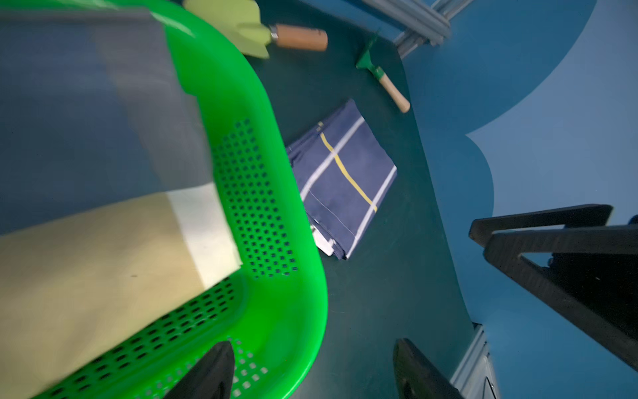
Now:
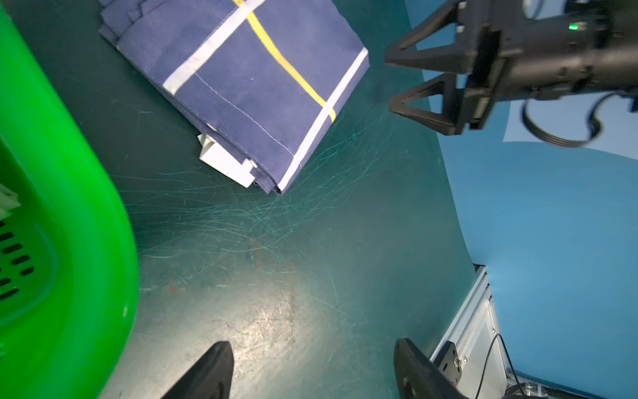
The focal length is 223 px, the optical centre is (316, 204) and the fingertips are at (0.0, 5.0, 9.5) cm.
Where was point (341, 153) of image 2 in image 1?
[378, 232]
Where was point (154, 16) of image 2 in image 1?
[296, 165]
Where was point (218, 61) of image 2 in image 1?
[319, 182]
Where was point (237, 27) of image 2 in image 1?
[329, 163]
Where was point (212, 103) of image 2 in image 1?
[316, 207]
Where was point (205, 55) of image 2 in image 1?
[313, 179]
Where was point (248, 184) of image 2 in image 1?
[330, 254]
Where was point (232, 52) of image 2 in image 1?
[325, 176]
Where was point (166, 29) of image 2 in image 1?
[300, 170]
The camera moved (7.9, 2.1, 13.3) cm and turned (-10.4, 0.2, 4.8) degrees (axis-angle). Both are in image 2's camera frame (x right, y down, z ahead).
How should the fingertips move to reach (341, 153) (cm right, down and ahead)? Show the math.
Match in image 1: (378, 232)
Lens distortion: small
Without the rotation = (378, 232) rotated by (10.4, -0.2, -4.8) degrees = (377, 186)
Parallax in x = 377 − 341 = 36 px
Pixels from centre = 377 − 316 = 61 px
Depth = (focal length × move right − pixels from centre × move ahead) ÷ parallax = (223 × 7.9 − 61 × 13.3) ÷ 36 = (1761.7 − 811.3) ÷ 36 = 950.4 ÷ 36 = 26.4 cm
Right of the camera ≈ 2.9 cm
Down from the camera ≈ -5.6 cm
Offset = (right, down, depth) − fingertips = (2.9, -5.6, 26.4) − (0.0, 5.0, 9.5) = (2.9, -10.6, 16.9) cm
Between the fingers? no
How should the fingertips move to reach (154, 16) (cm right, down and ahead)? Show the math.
Match in image 1: (296, 165)
Lens distortion: small
Without the rotation = (296, 165) rotated by (10.4, -0.2, -4.8) degrees = (289, 123)
Parallax in x = 289 − 154 = 135 px
Pixels from centre = 289 − 316 = -27 px
Depth = (focal length × move right − pixels from centre × move ahead) ÷ parallax = (223 × 7.9 − (-27) × 13.3) ÷ 135 = (1761.7 − (-359.1)) ÷ 135 = 2120.8 ÷ 135 = 15.7 cm
Right of the camera ≈ -11.4 cm
Down from the camera ≈ -12.4 cm
Offset = (right, down, depth) − fingertips = (-11.4, -12.4, 15.7) − (0.0, 5.0, 9.5) = (-11.4, -17.4, 6.2) cm
Between the fingers? no
